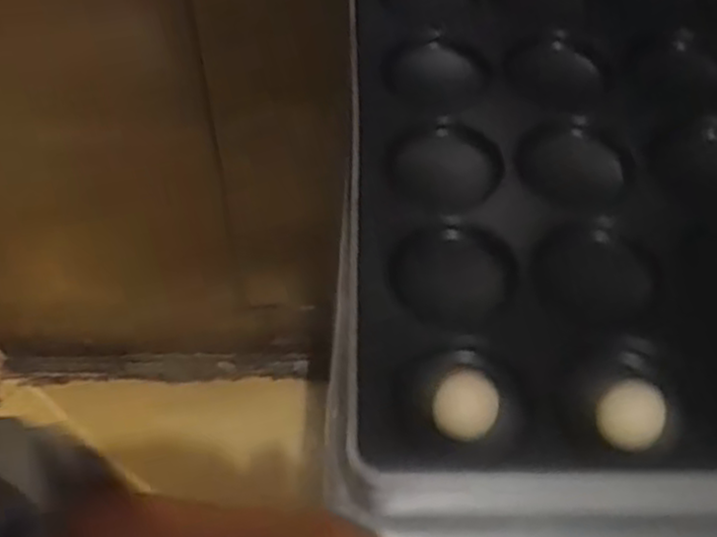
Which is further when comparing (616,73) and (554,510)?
(616,73)

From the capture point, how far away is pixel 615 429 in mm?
542

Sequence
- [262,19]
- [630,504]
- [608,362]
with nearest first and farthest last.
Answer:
[630,504]
[608,362]
[262,19]

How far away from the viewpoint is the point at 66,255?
1474 millimetres

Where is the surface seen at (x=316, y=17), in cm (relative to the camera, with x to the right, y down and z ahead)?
(-6.3, -36.2, 115.2)

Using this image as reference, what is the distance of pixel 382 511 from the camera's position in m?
0.532

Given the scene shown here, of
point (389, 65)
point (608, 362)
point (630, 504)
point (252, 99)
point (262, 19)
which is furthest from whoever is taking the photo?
point (252, 99)

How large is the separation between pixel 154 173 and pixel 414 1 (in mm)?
715

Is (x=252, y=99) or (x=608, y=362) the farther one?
(x=252, y=99)

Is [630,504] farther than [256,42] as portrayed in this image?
No

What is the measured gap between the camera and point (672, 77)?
0.716 metres

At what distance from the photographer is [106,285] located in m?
1.500

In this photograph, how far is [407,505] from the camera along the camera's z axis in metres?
0.533

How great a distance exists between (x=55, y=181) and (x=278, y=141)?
1.366 ft

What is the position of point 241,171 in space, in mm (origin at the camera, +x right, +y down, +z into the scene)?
(-209, -167, 1374)

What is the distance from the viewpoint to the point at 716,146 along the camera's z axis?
67.6 centimetres

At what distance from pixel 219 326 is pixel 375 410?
973mm

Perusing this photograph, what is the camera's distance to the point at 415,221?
65.7 centimetres

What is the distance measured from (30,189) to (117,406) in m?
0.510

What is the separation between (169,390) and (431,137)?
1.139m

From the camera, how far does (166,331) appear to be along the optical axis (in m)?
1.530

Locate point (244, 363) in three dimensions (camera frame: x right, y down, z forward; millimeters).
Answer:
(-239, 199, 1587)

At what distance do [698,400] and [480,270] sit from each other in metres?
0.184
